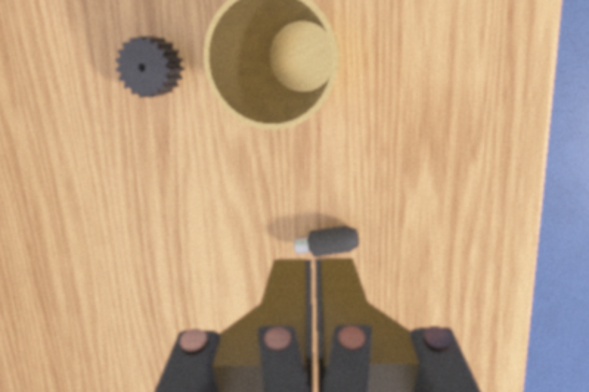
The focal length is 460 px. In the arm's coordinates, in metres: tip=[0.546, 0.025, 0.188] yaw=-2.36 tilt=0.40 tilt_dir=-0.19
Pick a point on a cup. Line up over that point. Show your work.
Cup: at (270, 56)
Where the gripper would land: (386, 125)
Offset right in the image ≈ -0.079 m
Offset up in the image ≈ 0.047 m
Image right, in the arm's axes = (cos(yaw), sin(yaw)) = (cos(-2.36), sin(-2.36)) = (-0.710, -0.704)
Image up, in the arm's axes = (-sin(yaw), cos(yaw)) = (0.704, -0.710)
Move = offset right · image right + offset up · image up = -0.079 · (-0.710, -0.704) + 0.047 · (0.704, -0.710) = (0.089, 0.022) m
New position = tip + move = (0.546, 0.025) + (0.089, 0.022) = (0.635, 0.047) m
Distance to move = √(0.089² + 0.022²) = 0.092 m
Already lined up (within 0.02 m)? 0.092 ≥ 0.02, so no
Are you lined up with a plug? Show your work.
Plug: at (326, 240)
Where the gripper would land: (386, 125)
Offset right in the image ≈ -0.037 m
Offset up in the image ≈ -0.080 m
Image right, in the arm's axes = (cos(yaw), sin(yaw)) = (cos(-2.36), sin(-2.36)) = (-0.710, -0.704)
Image up, in the arm's axes = (-sin(yaw), cos(yaw)) = (0.704, -0.710)
Move = offset right · image right + offset up · image up = -0.037 · (-0.710, -0.704) + (-0.080) · (0.704, -0.710) = (-0.030, 0.083) m
New position = tip + move = (0.546, 0.025) + (-0.030, 0.083) = (0.516, 0.108) m
Distance to move = √((-0.030)² + 0.083²) = 0.088 m
Lined up (within 0.02 m)? 0.088 ≥ 0.02, so no
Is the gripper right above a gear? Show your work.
Gear: at (149, 67)
Where the gripper would land: (386, 125)
Offset right in the image ≈ -0.162 m
Offset up in the image ≈ 0.041 m
Image right, in the arm's axes = (cos(yaw), sin(yaw)) = (cos(-2.36), sin(-2.36)) = (-0.710, -0.704)
Image up, in the arm's axes = (-sin(yaw), cos(yaw)) = (0.704, -0.710)
Move = offset right · image right + offset up · image up = -0.162 · (-0.710, -0.704) + 0.041 · (0.704, -0.710) = (0.144, 0.085) m
New position = tip + move = (0.546, 0.025) + (0.144, 0.085) = (0.690, 0.110) m
Distance to move = √(0.144² + 0.085²) = 0.167 m
Lined up (within 0.02 m)? 0.167 ≥ 0.02, so no
